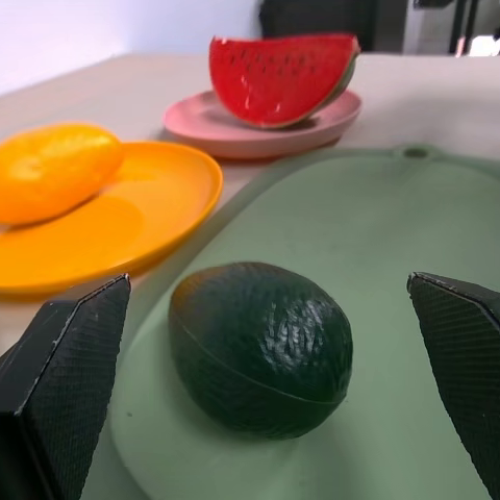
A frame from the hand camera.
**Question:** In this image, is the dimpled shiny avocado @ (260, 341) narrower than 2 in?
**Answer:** No.

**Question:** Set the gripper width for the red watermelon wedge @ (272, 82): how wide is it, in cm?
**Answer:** 8.4 cm.

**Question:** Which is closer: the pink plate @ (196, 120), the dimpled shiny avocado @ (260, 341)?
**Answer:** The dimpled shiny avocado.

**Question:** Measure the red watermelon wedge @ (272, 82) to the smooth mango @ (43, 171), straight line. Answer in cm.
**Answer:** 23.9 cm.

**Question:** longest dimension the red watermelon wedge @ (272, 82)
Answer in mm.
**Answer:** 132 mm.

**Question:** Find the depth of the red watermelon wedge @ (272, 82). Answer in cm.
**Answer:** 40.0 cm.

